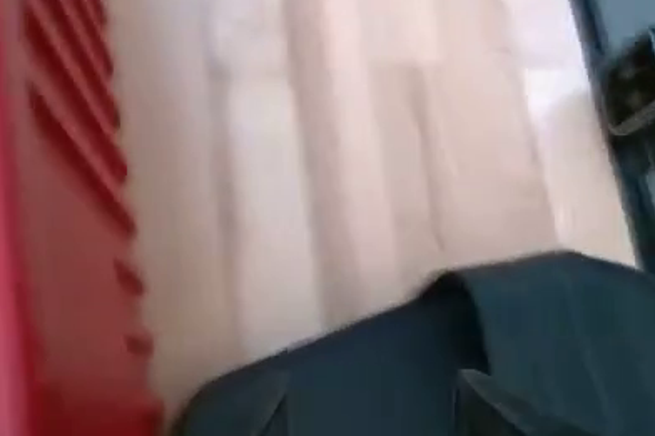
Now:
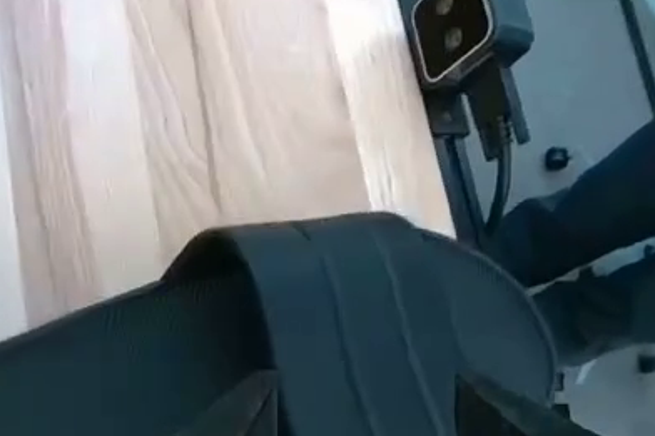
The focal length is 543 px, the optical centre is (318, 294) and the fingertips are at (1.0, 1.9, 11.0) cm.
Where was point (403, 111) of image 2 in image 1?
[588, 159]
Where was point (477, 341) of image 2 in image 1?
[650, 356]
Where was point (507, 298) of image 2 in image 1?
out of view
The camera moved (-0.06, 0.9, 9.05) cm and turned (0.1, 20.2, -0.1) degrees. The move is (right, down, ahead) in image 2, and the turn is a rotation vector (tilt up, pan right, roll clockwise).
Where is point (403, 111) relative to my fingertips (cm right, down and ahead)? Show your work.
Match in image 1: (588, 159)
Lens distortion: small
Corrected for the turn = (588, 159) rotated by (-0.1, -20.2, 0.1) degrees = (377, 174)
Disparity in y = 174 − 111 = 63 px
Pixels from centre = 174 − 294 = -120 px
Depth = (focal length × move down − pixels from centre × move ahead) ÷ disparity = (543 × 0.9 − (-120) × 9.05) ÷ 63 = (488.7 − (-1086)) ÷ 63 = 1574.7 ÷ 63 = 25.0 cm
Right of the camera = (x − centre x) × depth ÷ focal length = (403 − 318) × 25.0 ÷ 543 = 3.9 cm
Down from the camera = (y − centre y) × depth ÷ focal length = (111 − 294) × 25.0 ÷ 543 = -8.4 cm
From the fingertips = (right, down, depth) − fingertips = (3.9, -8.4, 25.0) − (1.0, 1.9, 11.0) = (2.9, -10.3, 14.0) cm
Between the fingers? no
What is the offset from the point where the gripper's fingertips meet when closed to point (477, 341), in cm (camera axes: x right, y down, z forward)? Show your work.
Match in image 1: (650, 356)
Lens distortion: small
Corrected for the turn = (650, 356) rotated by (-0.1, -20.2, 0.1) degrees = (426, 349)
Disparity in x = 426 − 477 = -51 px
Pixels from centre = 426 − 318 = 108 px
Depth = (focal length × move right − pixels from centre × move ahead) ÷ disparity = (543 × (-0.06) − 108 × 9.05) ÷ (-51) = (-32.58 − 977.4) ÷ (-51) = -1009.98 ÷ (-51) = 19.8 cm
Right of the camera = (x − centre x) × depth ÷ focal length = (477 − 318) × 19.8 ÷ 543 = 5.8 cm
Down from the camera = (y − centre y) × depth ÷ focal length = (341 − 294) × 19.8 ÷ 543 = 1.7 cm
From the fingertips = (right, down, depth) − fingertips = (5.8, 1.7, 19.8) − (1.0, 1.9, 11.0) = (4.8, -0.2, 8.8) cm
Between the fingers? no
